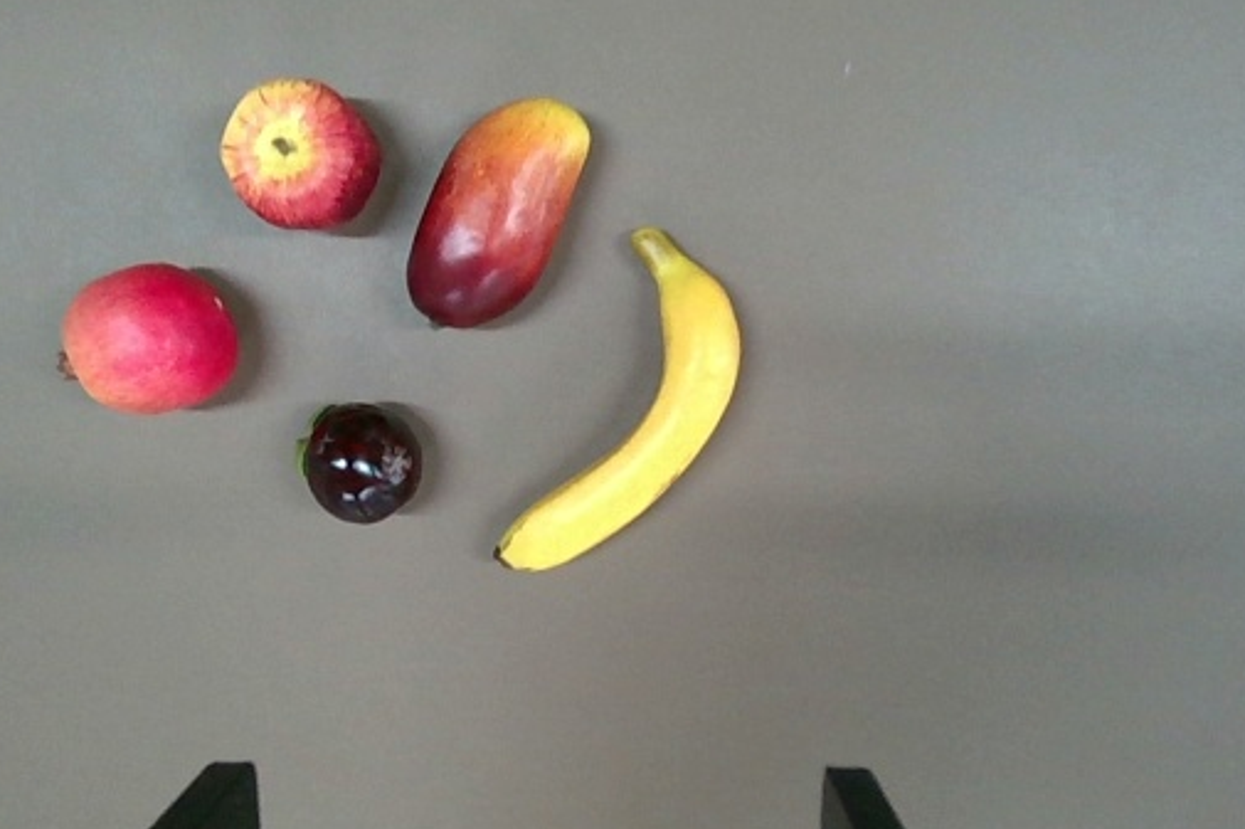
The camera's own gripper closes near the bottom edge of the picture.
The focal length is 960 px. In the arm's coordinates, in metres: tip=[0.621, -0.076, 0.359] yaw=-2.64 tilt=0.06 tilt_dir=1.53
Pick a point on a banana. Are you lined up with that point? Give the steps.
Banana: pixel (610, 494)
Where the gripper would land: (599, 487)
Offset right in the image: about 0.006 m
Offset up in the image: about -0.003 m
Image right, in the arm's axes = (cos(yaw), sin(yaw)) = (cos(-2.64), sin(-2.64)) = (-0.877, -0.481)
Image up, in the arm's axes = (-sin(yaw), cos(yaw)) = (0.481, -0.877)
Move = offset right * image right + offset up * image up = 0.006 * (-0.877, -0.481) + (-0.003) * (0.481, -0.877) = (-0.007, 0.000) m
Goal = tip + move = (0.621, -0.076) + (-0.007, 0.000) = (0.614, -0.076) m
Distance to move = sqrt((-0.007)^2 + 0.000^2) = 0.007 m
Lined up (within 0.02 m)? 0.007 < 0.02, so yes
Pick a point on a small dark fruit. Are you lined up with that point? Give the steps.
Small dark fruit: pixel (358, 450)
Where the gripper would land: (599, 487)
Offset right in the image: about -0.118 m
Offset up in the image: about 0.024 m
Image right, in the arm's axes = (cos(yaw), sin(yaw)) = (cos(-2.64), sin(-2.64)) = (-0.877, -0.481)
Image up, in the arm's axes = (-sin(yaw), cos(yaw)) = (0.481, -0.877)
Move = offset right * image right + offset up * image up = -0.118 * (-0.877, -0.481) + 0.024 * (0.481, -0.877) = (0.115, 0.036) m
Goal = tip + move = (0.621, -0.076) + (0.115, 0.036) = (0.736, -0.040) m
Distance to move = sqrt(0.115^2 + 0.036^2) = 0.121 m
Lined up (within 0.02 m)? 0.121 >= 0.02, so no
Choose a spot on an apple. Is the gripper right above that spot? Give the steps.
Apple: pixel (299, 149)
Where the gripper would land: (599, 487)
Offset right in the image: about -0.132 m
Offset up in the image: about 0.166 m
Image right, in the arm's axes = (cos(yaw), sin(yaw)) = (cos(-2.64), sin(-2.64)) = (-0.877, -0.481)
Image up, in the arm's axes = (-sin(yaw), cos(yaw)) = (0.481, -0.877)
Move = offset right * image right + offset up * image up = -0.132 * (-0.877, -0.481) + 0.166 * (0.481, -0.877) = (0.196, -0.082) m
Goal = tip + move = (0.621, -0.076) + (0.196, -0.082) = (0.817, -0.158) m
Distance to move = sqrt(0.196^2 + (-0.082)^2) = 0.212 m
Lined up (within 0.02 m)? 0.212 >= 0.02, so no
